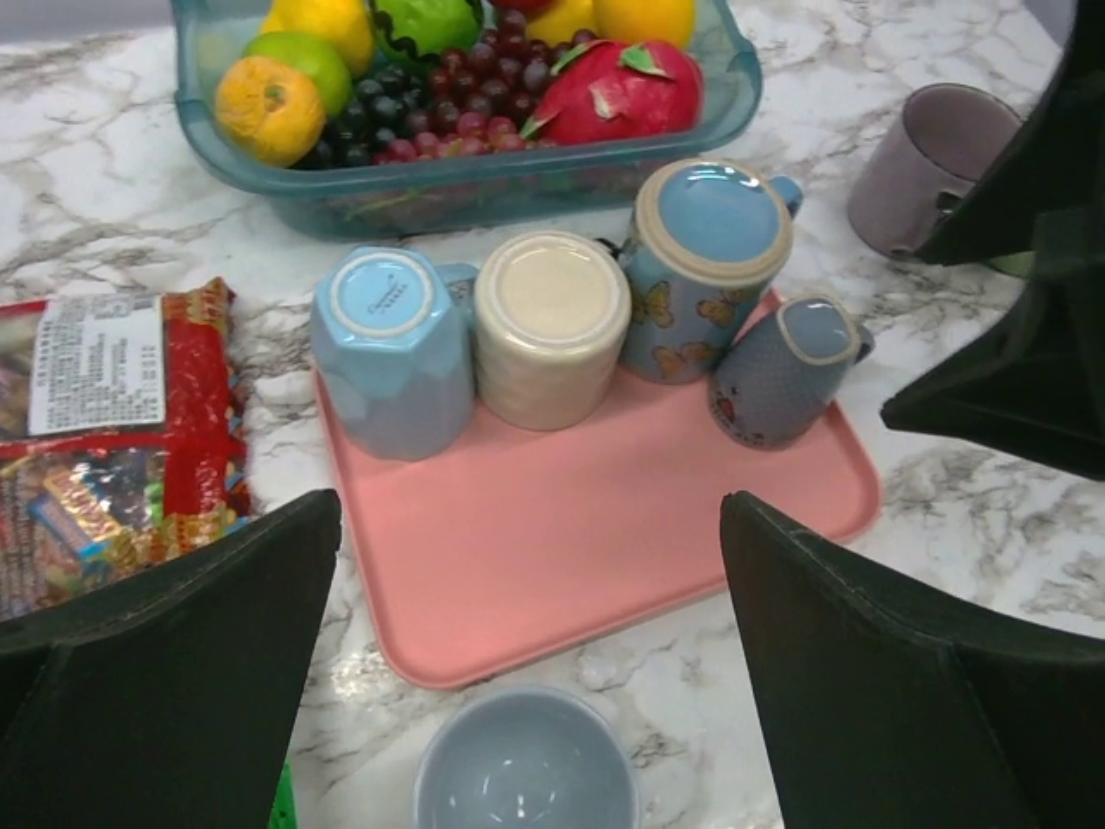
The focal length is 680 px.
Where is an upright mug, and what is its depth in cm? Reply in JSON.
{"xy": [524, 769], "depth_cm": 29.4}
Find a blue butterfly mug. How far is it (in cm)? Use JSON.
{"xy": [708, 259], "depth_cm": 33.4}
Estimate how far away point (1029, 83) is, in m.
0.598
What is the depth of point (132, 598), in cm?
8.7
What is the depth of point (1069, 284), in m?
0.161
